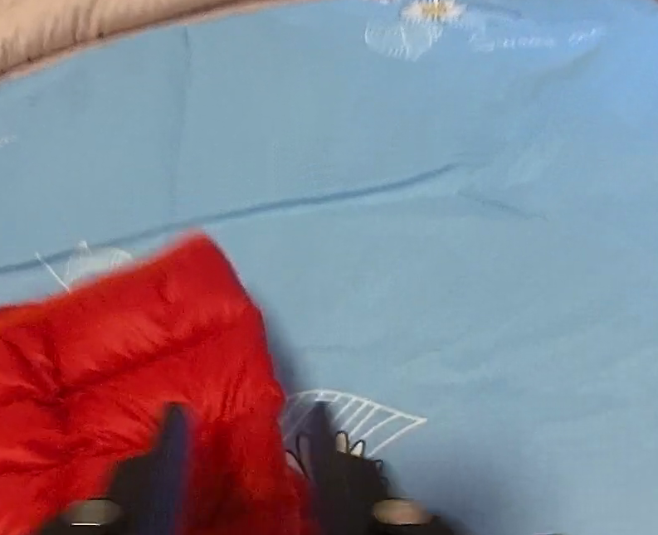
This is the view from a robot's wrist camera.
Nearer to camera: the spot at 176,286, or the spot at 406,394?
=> The spot at 176,286
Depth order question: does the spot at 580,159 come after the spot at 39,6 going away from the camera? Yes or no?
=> No
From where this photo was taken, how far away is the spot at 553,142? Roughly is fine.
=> Around 13 inches
